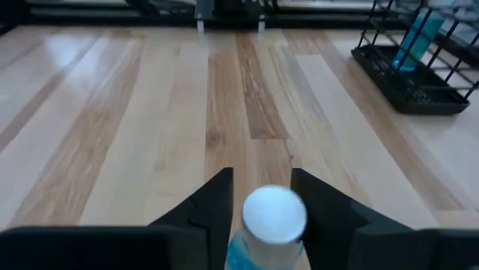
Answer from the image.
What depth would a depth sensor at the camera report for the white cap, in cm? Don't use digits.
Answer: eight centimetres
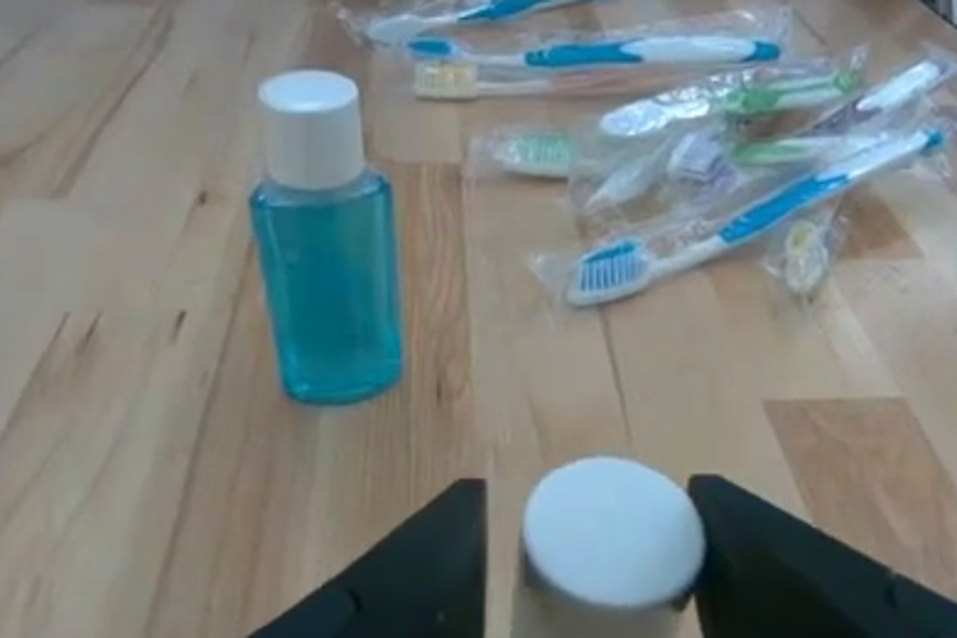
What depth would a depth sensor at the camera report for the toothbrush at column 619, row 271, in cm? Don't use digits.
Answer: twenty-seven centimetres
